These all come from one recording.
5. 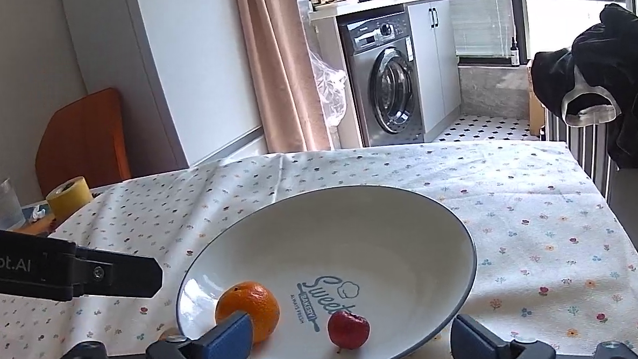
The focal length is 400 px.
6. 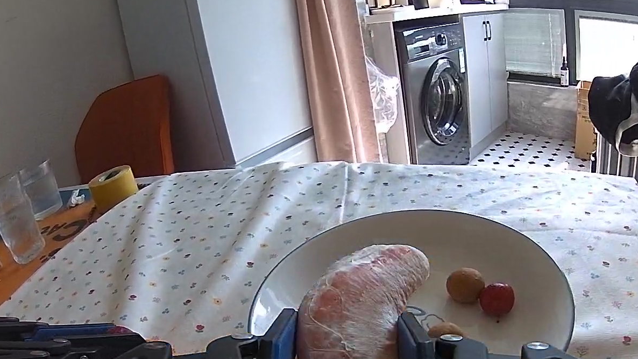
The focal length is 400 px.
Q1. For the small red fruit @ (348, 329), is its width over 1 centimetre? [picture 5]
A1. yep

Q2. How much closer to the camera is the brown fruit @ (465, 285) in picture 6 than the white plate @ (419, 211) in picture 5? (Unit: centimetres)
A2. 4.2 centimetres

